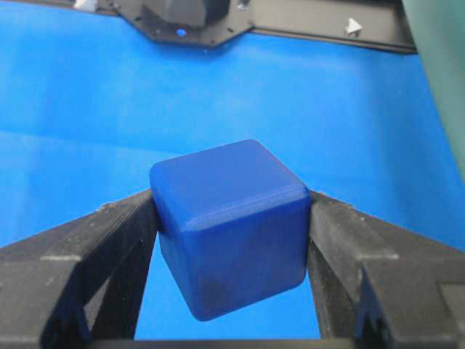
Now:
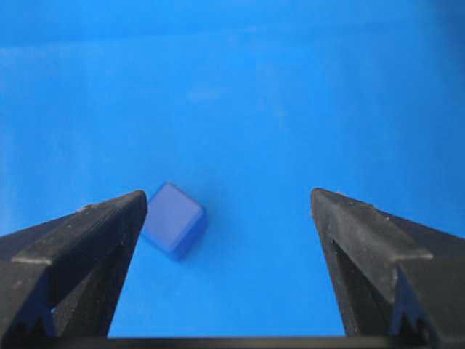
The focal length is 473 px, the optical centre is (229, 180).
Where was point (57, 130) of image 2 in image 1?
[79, 207]
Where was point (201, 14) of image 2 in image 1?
[213, 141]
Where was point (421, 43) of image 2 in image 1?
[380, 196]
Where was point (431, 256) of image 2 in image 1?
on the gripper
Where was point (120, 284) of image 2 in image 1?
on the gripper
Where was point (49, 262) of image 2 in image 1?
on the gripper
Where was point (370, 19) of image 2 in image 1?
[343, 171]
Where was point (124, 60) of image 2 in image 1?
[146, 164]
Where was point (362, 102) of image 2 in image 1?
hidden
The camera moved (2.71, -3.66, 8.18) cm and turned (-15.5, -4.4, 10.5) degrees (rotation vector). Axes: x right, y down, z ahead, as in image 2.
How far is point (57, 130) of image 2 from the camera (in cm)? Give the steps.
Match in image 1: (79, 207)
Lens distortion: small
Without the rotation = (79, 207) rotated by (15.5, 4.4, -10.5) degrees = (112, 103)
Disparity in x = 112 − 57 = 55 px
Pixels from centre = 112 − 229 = -117 px
Depth = (focal length × move right − pixels from centre × move ahead) / disparity = (473 × 2.71 − (-117) × 8.18) / 55 = (1281.83 − (-957.06)) / 55 = 2238.89 / 55 = 40.7 cm
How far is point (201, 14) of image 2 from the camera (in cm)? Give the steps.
Match in image 1: (213, 141)
Lens distortion: small
Without the rotation = (213, 141) rotated by (15.5, 4.4, -10.5) degrees = (230, 7)
Disparity in x = 230 − 201 = 29 px
Pixels from centre = 230 − 229 = 1 px
Depth = (focal length × move right − pixels from centre × move ahead) / disparity = (473 × 2.71 − 1 × 8.18) / 29 = (1281.83 − 8.18) / 29 = 1273.65 / 29 = 43.9 cm
